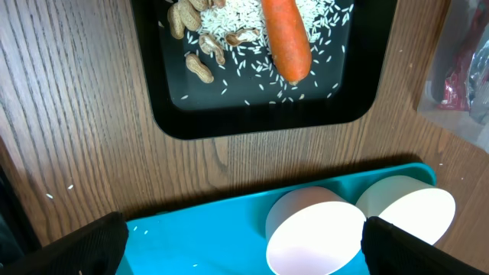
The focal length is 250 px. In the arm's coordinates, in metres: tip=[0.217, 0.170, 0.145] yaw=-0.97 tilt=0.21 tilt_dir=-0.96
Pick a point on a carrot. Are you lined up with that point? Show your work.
Carrot: pixel (287, 35)
Going straight down, the gripper lands at: (209, 104)
Offset right in the image ≈ 0.058 m
Offset up in the image ≈ 0.061 m
Image right, in the arm's axes = (cos(yaw), sin(yaw)) = (cos(-0.97), sin(-0.97)) = (0.565, -0.825)
Image up, in the arm's axes = (-sin(yaw), cos(yaw)) = (0.825, 0.565)
Move = offset right · image right + offset up · image up = 0.058 · (0.565, -0.825) + 0.061 · (0.825, 0.565) = (0.083, -0.013) m
Target = tip + move = (0.217, 0.170) + (0.083, -0.013) = (0.300, 0.157) m
Length of the move = √(0.083² + (-0.013)²) = 0.084 m
Lined up (within 0.02 m)? 0.084 ≥ 0.02, so no
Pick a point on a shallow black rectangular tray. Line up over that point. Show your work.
Shallow black rectangular tray: pixel (216, 114)
Going straight down, the gripper lands at: (209, 104)
Offset right in the image ≈ 0.005 m
Offset up in the image ≈ -0.008 m
Image right, in the arm's axes = (cos(yaw), sin(yaw)) = (cos(-0.97), sin(-0.97)) = (0.565, -0.825)
Image up, in the arm's axes = (-sin(yaw), cos(yaw)) = (0.825, 0.565)
Move = offset right · image right + offset up · image up = 0.005 · (0.565, -0.825) + (-0.008) · (0.825, 0.565) = (-0.004, -0.009) m
Target = tip + move = (0.217, 0.170) + (-0.004, -0.009) = (0.213, 0.161) m
Length of the move = √((-0.004)² + (-0.009)²) = 0.010 m
Lined up before moving (within 0.02 m)? 0.010 < 0.02, so yes
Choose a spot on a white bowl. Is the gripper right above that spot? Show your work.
White bowl: pixel (413, 205)
Going straight down, the gripper lands at: (209, 104)
Offset right in the image ≈ 0.221 m
Offset up in the image ≈ -0.118 m
Image right, in the arm's axes = (cos(yaw), sin(yaw)) = (cos(-0.97), sin(-0.97)) = (0.565, -0.825)
Image up, in the arm's axes = (-sin(yaw), cos(yaw)) = (0.825, 0.565)
Move = offset right · image right + offset up · image up = 0.221 · (0.565, -0.825) + (-0.118) · (0.825, 0.565) = (0.028, -0.249) m
Target = tip + move = (0.217, 0.170) + (0.028, -0.249) = (0.245, -0.079) m
Length of the move = √(0.028² + (-0.249)²) = 0.251 m
Lined up (within 0.02 m)? 0.251 ≥ 0.02, so no
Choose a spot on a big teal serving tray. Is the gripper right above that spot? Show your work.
Big teal serving tray: pixel (202, 239)
Going straight down, the gripper lands at: (209, 104)
Offset right in the image ≈ -0.017 m
Offset up in the image ≈ -0.170 m
Image right, in the arm's axes = (cos(yaw), sin(yaw)) = (cos(-0.97), sin(-0.97)) = (0.565, -0.825)
Image up, in the arm's axes = (-sin(yaw), cos(yaw)) = (0.825, 0.565)
Move = offset right · image right + offset up · image up = -0.017 · (0.565, -0.825) + (-0.170) · (0.825, 0.565) = (-0.150, -0.082) m
Target = tip + move = (0.217, 0.170) + (-0.150, -0.082) = (0.067, 0.088) m
Length of the move = √((-0.150)² + (-0.082)²) = 0.171 m
Lined up (within 0.02 m)? 0.171 ≥ 0.02, so no
